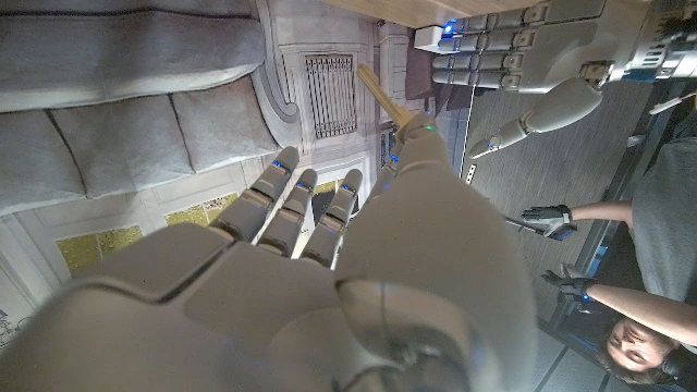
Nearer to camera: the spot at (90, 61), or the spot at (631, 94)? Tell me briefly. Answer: Looks like the spot at (90, 61).
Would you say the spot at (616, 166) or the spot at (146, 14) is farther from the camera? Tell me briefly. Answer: The spot at (616, 166) is the more distant one.
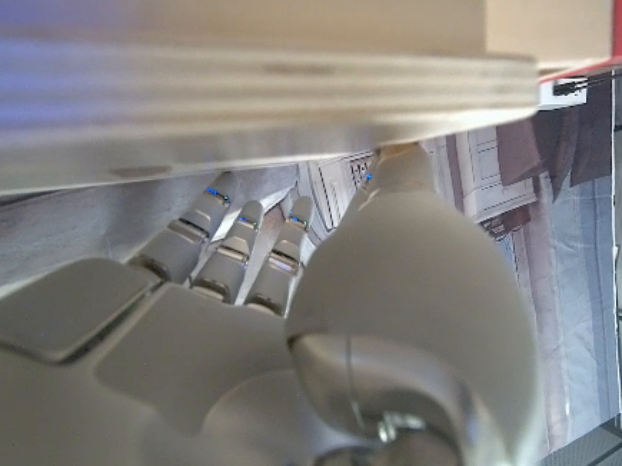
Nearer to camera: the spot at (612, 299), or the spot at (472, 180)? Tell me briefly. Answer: Looks like the spot at (472, 180).
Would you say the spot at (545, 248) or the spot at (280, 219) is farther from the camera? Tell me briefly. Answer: The spot at (545, 248) is the more distant one.
